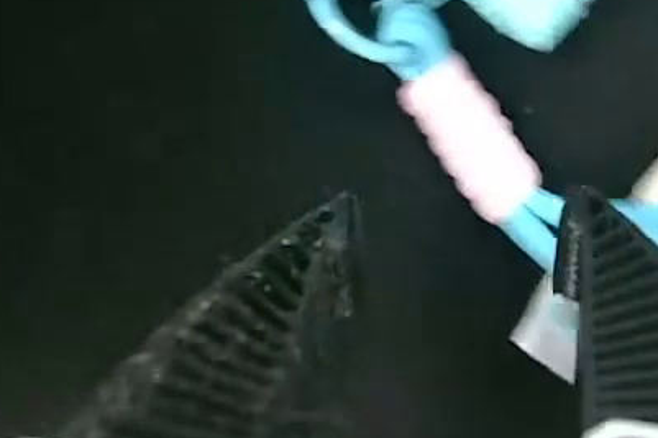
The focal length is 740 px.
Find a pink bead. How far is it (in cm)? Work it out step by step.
Location: (471, 136)
Edge pixels: (427, 72), (519, 207)
Apparent span = sqrt((519 - 427)^2 + (207 - 72)^2) = 163 px
True span ≈ 3.5 cm
Depth = focal length * true span / apparent span = 740 * 3.5 / 163 = 15.9 cm
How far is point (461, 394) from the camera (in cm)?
17.1
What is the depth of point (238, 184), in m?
0.157
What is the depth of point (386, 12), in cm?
15.4
